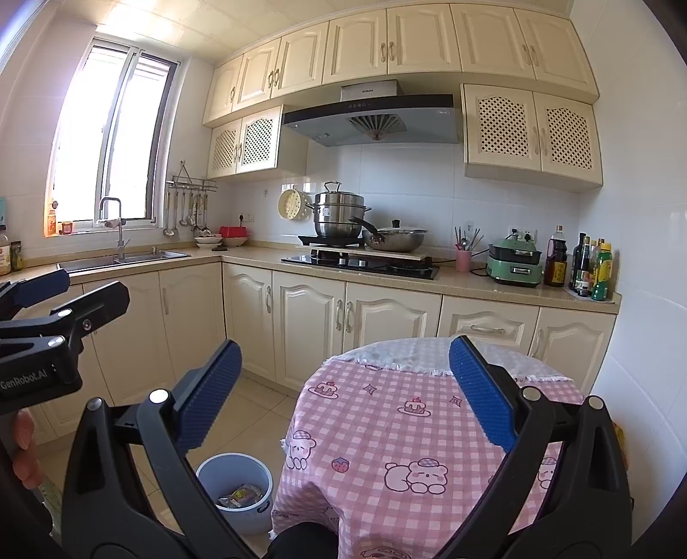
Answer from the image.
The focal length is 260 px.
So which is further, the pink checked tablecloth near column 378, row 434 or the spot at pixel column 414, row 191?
The spot at pixel column 414, row 191

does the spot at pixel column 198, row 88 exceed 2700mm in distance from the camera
No

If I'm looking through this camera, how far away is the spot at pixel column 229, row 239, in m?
Around 1.918m

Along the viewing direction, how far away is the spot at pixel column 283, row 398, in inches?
Around 54.7in

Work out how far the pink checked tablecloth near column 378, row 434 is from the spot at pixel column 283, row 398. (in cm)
Around 125.8cm

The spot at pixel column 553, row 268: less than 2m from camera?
Yes

